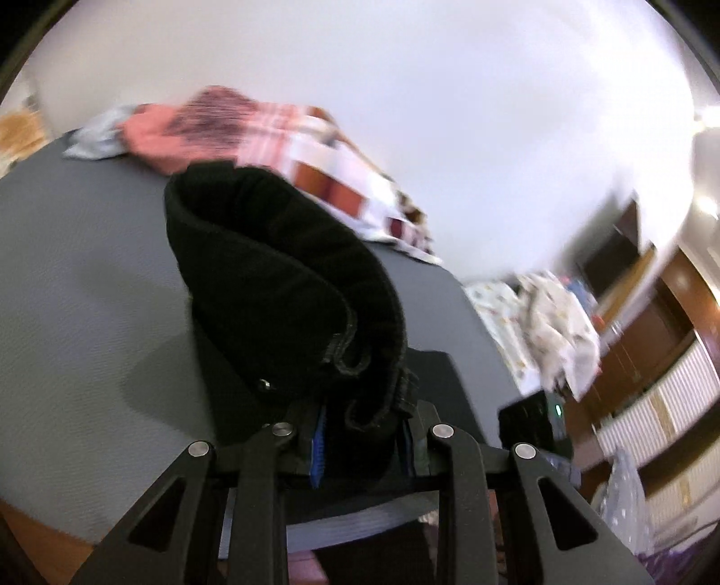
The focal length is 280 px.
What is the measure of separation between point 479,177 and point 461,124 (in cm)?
19.3

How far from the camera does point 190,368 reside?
234 mm

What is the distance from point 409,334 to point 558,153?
875mm

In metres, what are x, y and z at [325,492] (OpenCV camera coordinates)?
(-0.035, 0.189, 0.226)

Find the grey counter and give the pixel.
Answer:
(81, 270)

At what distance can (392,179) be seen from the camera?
0.684m

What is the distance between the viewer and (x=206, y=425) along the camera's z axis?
20.8 centimetres

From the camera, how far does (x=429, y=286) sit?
0.684 m

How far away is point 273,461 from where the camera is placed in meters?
0.061

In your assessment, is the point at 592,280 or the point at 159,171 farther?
the point at 592,280

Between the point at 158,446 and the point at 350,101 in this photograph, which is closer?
the point at 158,446

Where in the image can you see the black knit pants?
[288, 279]

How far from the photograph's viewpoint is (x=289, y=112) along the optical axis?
1.488 ft

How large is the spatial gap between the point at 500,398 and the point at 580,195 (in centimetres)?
98.4

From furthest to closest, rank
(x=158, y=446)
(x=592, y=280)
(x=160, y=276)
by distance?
(x=592, y=280), (x=160, y=276), (x=158, y=446)

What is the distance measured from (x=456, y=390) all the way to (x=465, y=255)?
2.135ft

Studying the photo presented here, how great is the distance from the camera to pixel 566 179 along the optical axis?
2.545 feet

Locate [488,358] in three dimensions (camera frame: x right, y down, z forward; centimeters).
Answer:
(32.4, 14.0, 63.3)

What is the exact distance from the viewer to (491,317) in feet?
3.167
